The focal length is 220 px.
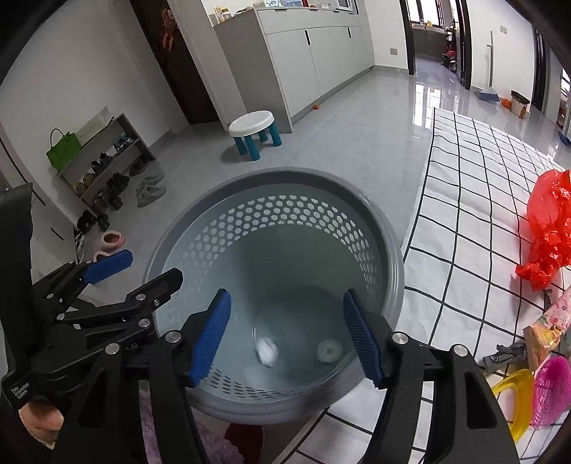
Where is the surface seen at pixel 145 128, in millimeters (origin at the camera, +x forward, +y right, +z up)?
(1710, -1470, 1199)

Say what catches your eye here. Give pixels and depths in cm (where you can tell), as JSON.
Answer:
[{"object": "shoe rack", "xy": [107, 161], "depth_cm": 134.2}, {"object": "green handbag", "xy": [63, 148]}]

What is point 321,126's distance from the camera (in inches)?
48.90

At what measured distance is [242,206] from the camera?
0.29m

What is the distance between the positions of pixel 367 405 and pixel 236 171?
3.936 ft

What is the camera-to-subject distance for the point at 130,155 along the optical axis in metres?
1.71

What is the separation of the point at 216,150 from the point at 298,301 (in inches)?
52.67

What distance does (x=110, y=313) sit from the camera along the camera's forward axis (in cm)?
9.1

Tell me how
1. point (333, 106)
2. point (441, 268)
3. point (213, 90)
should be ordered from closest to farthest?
1. point (441, 268)
2. point (213, 90)
3. point (333, 106)

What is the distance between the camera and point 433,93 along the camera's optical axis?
4.595 feet

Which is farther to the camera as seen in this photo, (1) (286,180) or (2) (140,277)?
(2) (140,277)

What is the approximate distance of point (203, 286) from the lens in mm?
299

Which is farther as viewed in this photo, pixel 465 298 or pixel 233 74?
pixel 233 74

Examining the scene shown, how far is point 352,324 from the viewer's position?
101 mm

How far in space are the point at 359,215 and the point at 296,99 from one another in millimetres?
1320

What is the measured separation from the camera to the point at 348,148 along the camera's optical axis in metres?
1.04

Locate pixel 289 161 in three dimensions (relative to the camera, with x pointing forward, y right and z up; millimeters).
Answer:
(1083, 18, 426)

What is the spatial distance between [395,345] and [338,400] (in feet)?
0.28
